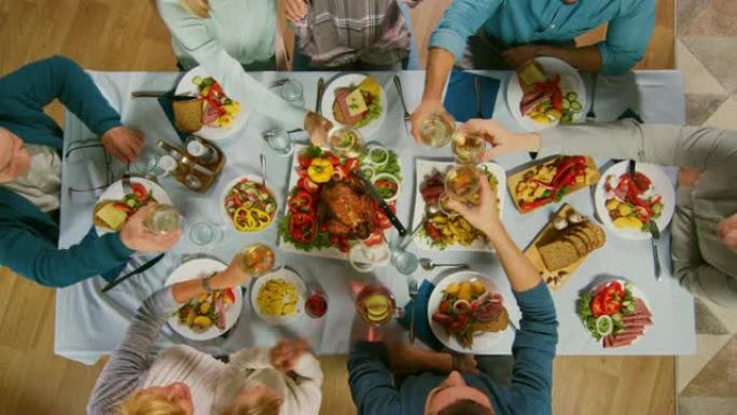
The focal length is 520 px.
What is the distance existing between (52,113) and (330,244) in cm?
195

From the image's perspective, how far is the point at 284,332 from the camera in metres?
1.67

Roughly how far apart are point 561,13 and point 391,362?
1.32 meters

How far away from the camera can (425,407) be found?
1.54 m

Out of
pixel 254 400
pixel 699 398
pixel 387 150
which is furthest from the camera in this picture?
pixel 699 398

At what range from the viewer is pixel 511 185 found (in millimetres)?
1695

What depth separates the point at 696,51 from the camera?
108 inches

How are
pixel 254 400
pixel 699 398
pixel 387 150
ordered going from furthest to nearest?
1. pixel 699 398
2. pixel 387 150
3. pixel 254 400

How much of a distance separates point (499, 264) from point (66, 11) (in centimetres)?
266

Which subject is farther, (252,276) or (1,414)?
(1,414)

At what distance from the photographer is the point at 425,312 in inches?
66.2

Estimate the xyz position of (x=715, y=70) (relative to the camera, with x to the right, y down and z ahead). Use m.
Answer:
(1.82, -0.72, 2.71)

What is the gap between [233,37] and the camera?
5.79 feet

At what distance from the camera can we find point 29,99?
1772 mm

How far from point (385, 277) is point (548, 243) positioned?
54 centimetres

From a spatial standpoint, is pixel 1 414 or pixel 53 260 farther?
pixel 1 414

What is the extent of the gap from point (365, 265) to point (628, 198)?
888 millimetres

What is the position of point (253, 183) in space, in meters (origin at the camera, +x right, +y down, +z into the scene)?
(-0.37, -0.08, 1.68)

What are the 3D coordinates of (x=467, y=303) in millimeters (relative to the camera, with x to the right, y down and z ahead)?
(313, 305, 1648)

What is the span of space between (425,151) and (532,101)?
0.40 meters

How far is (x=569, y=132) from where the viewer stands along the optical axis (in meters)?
1.67

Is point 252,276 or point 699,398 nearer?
point 252,276

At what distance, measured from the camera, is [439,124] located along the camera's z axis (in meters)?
1.66
